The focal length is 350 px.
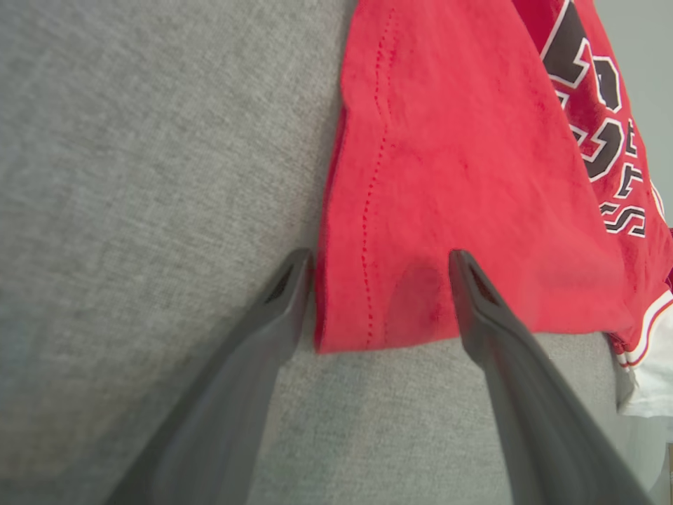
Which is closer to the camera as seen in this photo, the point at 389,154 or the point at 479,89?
the point at 389,154

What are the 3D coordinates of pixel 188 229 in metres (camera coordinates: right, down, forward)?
(-0.033, -0.005, 0.080)

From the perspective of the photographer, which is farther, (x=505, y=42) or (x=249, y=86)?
(x=505, y=42)

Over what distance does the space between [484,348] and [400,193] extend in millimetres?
58

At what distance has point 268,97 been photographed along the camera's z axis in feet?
0.305

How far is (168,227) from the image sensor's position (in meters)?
0.078

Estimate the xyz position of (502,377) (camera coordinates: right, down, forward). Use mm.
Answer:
(33, 25, 65)

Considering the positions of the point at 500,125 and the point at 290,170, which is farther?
the point at 500,125

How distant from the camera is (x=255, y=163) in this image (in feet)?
0.297

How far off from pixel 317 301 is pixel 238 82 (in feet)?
0.200

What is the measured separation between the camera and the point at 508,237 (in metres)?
0.145

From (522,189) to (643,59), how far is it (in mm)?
777

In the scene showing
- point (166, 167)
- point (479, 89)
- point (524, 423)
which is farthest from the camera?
point (479, 89)

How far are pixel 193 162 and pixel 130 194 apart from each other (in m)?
0.015

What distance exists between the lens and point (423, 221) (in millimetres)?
117

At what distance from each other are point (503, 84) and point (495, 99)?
0.038 feet

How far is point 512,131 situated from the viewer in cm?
15.4

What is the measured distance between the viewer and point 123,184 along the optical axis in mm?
72

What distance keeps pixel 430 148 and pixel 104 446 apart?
0.120 m

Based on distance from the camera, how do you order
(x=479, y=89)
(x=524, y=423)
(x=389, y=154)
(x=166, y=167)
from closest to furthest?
(x=524, y=423)
(x=166, y=167)
(x=389, y=154)
(x=479, y=89)

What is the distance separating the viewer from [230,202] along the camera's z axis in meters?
0.087

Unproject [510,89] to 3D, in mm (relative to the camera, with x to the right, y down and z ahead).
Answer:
(83, -78, 153)

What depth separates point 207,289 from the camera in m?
0.082
